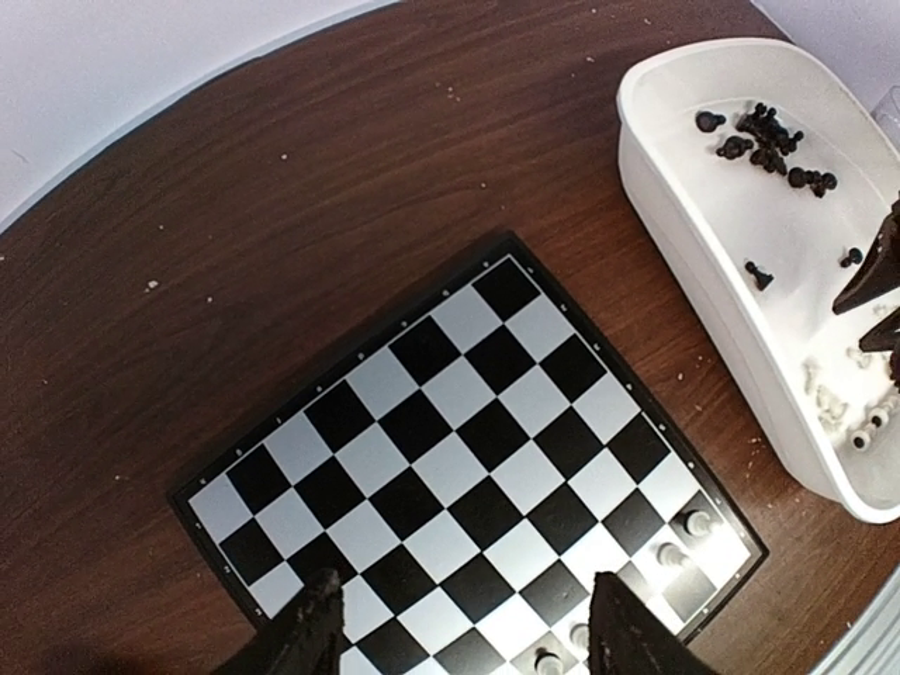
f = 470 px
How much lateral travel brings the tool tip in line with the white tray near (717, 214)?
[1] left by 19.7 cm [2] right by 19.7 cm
[2] right by 19.7 cm
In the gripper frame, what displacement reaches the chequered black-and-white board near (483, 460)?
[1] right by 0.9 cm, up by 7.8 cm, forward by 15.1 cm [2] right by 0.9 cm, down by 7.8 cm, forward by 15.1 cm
[2] right by 0.9 cm, down by 7.8 cm, forward by 15.1 cm
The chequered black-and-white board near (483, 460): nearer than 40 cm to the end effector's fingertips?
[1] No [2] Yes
[2] Yes
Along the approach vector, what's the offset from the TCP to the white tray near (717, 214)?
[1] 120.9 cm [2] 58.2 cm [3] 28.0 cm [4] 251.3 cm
[3] 28.0 cm
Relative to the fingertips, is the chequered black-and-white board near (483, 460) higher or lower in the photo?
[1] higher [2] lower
[1] higher
